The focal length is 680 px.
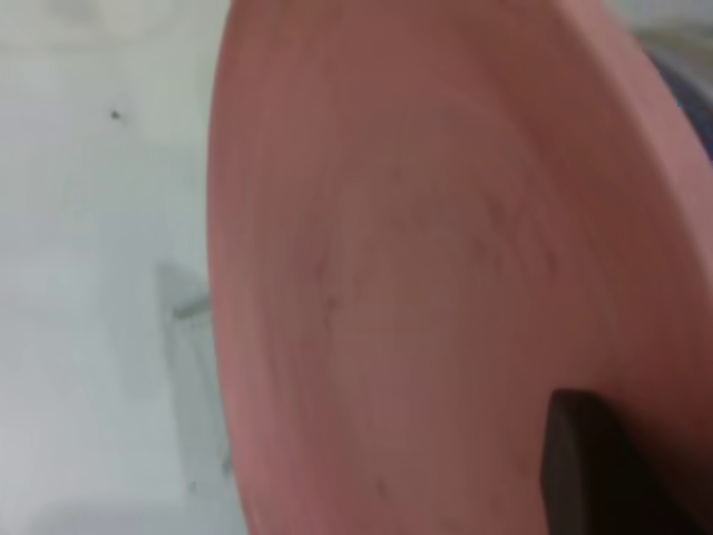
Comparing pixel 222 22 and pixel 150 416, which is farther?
pixel 222 22

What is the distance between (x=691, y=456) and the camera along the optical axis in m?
0.098

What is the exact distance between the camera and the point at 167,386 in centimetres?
37.2

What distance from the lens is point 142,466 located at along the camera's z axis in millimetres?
356

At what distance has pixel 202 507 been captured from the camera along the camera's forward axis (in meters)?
0.362

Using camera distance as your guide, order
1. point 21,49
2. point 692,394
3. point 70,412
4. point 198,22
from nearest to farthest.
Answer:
point 692,394, point 70,412, point 21,49, point 198,22

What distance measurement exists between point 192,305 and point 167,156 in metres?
0.094

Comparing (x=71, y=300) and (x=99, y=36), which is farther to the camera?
(x=99, y=36)

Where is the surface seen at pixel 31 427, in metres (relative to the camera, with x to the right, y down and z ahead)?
(-0.158, 0.077, 0.340)

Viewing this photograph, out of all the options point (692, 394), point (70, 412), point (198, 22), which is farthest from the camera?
point (198, 22)

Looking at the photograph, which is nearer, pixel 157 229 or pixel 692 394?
pixel 692 394

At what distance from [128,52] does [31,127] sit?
0.257 feet

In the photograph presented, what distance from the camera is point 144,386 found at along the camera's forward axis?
367mm

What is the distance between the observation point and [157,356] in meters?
0.375

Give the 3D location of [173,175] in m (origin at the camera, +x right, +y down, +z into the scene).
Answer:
(-0.107, -0.059, 0.409)

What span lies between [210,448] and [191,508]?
32mm

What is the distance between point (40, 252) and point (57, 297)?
26 millimetres

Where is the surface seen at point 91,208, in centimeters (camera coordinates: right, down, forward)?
(-14.5, -3.6, 38.4)

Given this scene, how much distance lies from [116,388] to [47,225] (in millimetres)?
96

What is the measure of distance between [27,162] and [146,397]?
0.477ft

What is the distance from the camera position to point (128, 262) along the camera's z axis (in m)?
0.383

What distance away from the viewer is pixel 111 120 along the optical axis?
0.404m

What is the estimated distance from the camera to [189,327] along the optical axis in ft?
1.269
